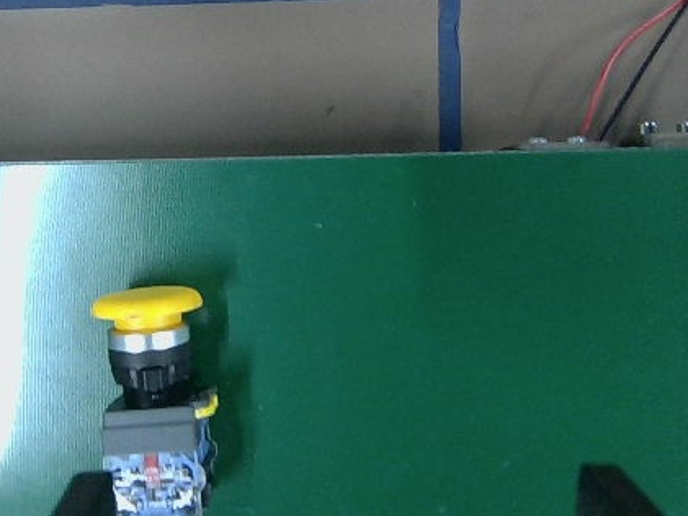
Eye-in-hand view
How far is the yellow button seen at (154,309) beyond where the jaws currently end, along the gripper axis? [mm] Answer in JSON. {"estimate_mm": 106}
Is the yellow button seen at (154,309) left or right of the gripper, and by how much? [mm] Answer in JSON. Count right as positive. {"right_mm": -58}
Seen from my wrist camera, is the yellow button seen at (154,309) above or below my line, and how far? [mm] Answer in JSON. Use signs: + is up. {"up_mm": 12}
